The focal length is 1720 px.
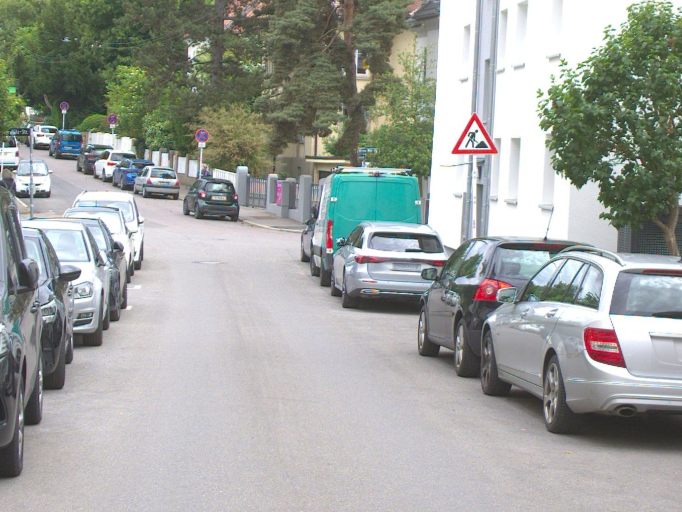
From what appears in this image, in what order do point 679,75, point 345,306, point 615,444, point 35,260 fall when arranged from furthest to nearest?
1. point 345,306
2. point 679,75
3. point 615,444
4. point 35,260

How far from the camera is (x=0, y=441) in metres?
9.45

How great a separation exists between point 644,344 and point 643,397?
1.25ft

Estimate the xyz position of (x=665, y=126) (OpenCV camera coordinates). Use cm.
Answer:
(489, -193, 2609)

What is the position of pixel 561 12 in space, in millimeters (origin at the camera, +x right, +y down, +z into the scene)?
(4066, -4453, 31874)

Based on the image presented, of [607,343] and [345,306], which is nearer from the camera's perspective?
[607,343]

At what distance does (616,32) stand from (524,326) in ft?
48.5

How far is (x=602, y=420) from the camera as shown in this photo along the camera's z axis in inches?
535

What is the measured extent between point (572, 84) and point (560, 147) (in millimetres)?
1456

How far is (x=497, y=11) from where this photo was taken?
128 feet

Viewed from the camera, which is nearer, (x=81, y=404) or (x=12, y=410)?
(x=12, y=410)

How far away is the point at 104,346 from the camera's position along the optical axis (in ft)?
66.6

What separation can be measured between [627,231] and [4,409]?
20951 millimetres

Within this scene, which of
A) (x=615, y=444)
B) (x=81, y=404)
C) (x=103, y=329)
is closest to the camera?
(x=615, y=444)

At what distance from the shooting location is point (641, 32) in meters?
29.1

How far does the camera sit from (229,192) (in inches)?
2559

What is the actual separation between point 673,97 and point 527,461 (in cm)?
1489

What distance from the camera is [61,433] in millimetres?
12521

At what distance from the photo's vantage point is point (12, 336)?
9.76m

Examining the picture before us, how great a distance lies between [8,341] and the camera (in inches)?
383

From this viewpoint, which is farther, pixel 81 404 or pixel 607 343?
pixel 81 404

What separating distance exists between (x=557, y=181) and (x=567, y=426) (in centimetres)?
1858

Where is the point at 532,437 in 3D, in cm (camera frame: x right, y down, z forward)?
(148, 139, 1332)
